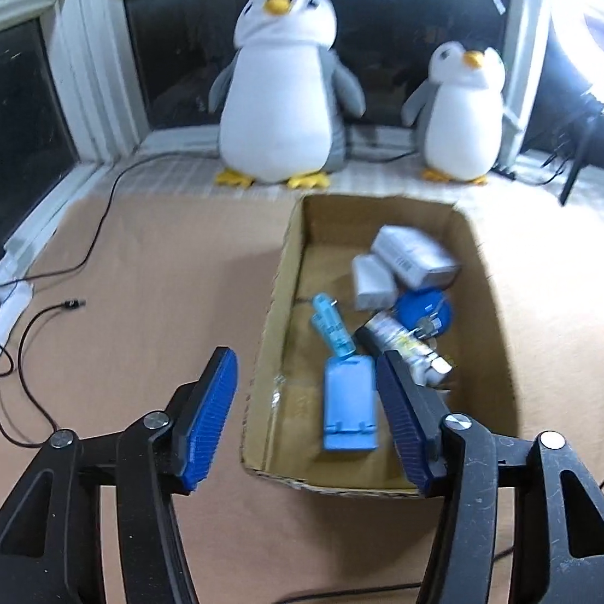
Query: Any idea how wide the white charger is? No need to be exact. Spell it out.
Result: thirty-eight millimetres
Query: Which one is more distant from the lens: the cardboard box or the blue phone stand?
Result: the cardboard box
